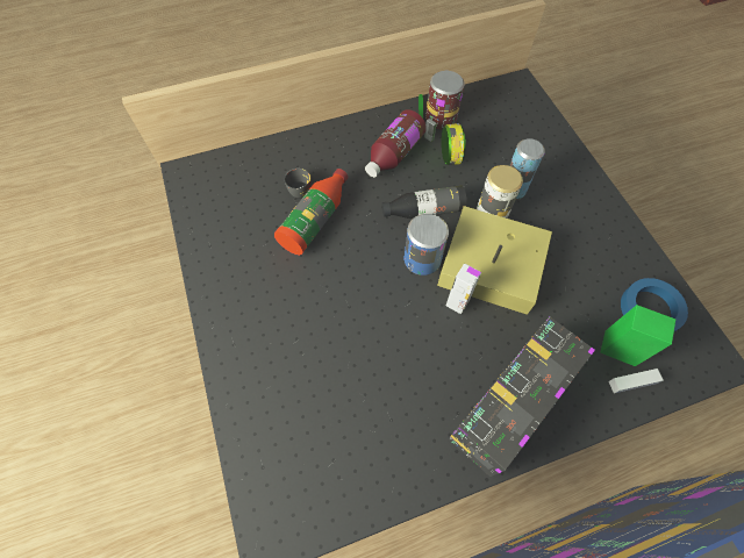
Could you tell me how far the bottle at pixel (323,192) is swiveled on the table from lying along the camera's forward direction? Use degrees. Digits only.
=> 30
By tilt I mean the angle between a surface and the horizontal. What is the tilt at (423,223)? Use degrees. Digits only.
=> 0
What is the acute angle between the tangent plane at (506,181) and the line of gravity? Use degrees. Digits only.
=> 90
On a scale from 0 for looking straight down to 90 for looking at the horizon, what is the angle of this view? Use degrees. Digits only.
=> 27
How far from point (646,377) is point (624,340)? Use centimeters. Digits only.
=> 9.0
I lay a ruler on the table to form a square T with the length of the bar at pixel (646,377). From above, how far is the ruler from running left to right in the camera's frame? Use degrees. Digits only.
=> 78
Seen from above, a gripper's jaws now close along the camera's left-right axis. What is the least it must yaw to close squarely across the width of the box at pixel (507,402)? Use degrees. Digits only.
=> 43
